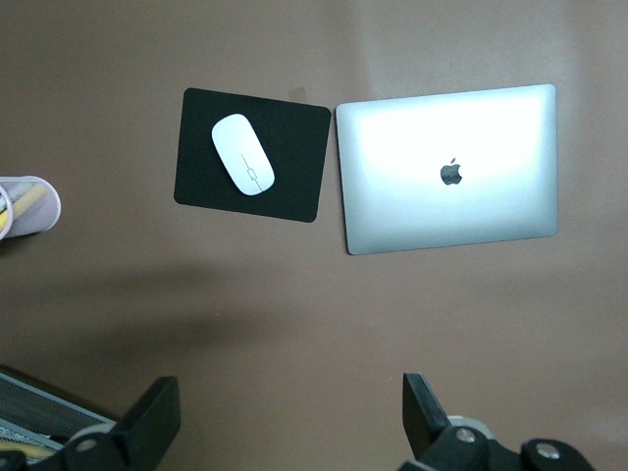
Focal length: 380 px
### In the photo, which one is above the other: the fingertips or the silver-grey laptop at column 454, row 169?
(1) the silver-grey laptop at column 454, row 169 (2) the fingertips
1

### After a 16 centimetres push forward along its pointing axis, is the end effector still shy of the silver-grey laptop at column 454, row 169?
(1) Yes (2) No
1

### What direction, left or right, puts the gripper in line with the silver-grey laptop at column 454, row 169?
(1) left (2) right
2

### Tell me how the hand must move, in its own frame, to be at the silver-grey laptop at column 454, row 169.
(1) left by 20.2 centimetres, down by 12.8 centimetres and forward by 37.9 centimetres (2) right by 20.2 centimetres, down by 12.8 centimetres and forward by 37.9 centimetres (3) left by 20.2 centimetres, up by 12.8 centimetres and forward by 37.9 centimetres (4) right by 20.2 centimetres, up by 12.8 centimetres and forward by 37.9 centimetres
4

